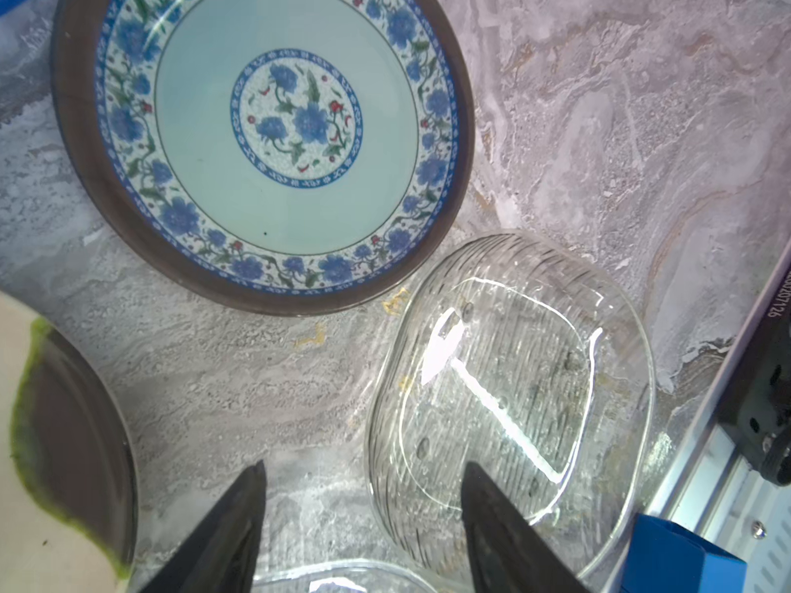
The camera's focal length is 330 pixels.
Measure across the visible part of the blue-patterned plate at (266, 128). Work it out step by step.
Physical size ≈ 14.6 cm
Opposite edges: (72, 157), (471, 157)
Size in pixels = 471 − 72 = 399 px
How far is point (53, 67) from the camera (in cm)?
10.6
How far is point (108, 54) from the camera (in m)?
0.12
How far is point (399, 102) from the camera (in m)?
0.15
